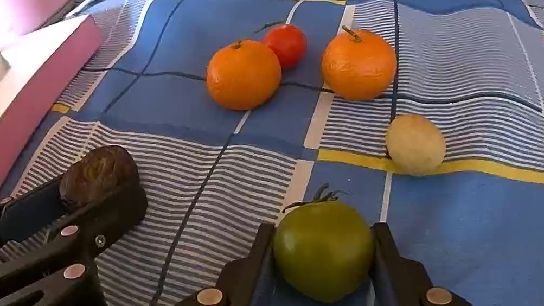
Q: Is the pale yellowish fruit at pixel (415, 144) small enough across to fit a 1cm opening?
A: No
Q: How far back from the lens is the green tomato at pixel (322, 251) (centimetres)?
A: Roughly 9.7cm from the viewpoint.
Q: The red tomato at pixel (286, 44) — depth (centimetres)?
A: It's about 18.9cm away.
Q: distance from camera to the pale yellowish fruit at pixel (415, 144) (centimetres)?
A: It's roughly 13.4cm from the lens.
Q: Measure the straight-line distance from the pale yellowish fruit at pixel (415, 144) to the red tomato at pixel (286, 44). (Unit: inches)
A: 3.9in
